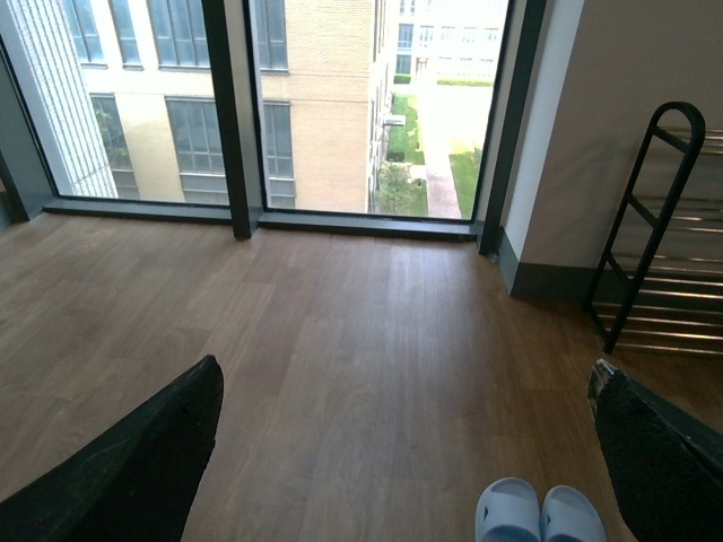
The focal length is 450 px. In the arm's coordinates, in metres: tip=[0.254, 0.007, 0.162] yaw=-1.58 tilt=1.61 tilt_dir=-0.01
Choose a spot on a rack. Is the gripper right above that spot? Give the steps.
Rack: pixel (653, 299)
Going straight down, the gripper lands at: (401, 372)
Error right in the image: about 0.055 m
Error up in the image: about 0.005 m
Image right, in the arm's axes = (cos(yaw), sin(yaw)) = (cos(-1.58), sin(-1.58)) = (-0.009, -1.000)
Image up, in the arm's axes = (-sin(yaw), cos(yaw)) = (1.000, -0.009)
Move = error right * image right + error up * image up = 0.055 * (-0.009, -1.000) + 0.005 * (1.000, -0.009) = (0.005, -0.055) m
Target = tip + move = (0.254, 0.007) + (0.005, -0.055) = (0.259, -0.048) m
Distance to move = sqrt(0.005^2 + (-0.055)^2) = 0.055 m
Lined up (within 0.02 m)? 0.055 >= 0.02, so no
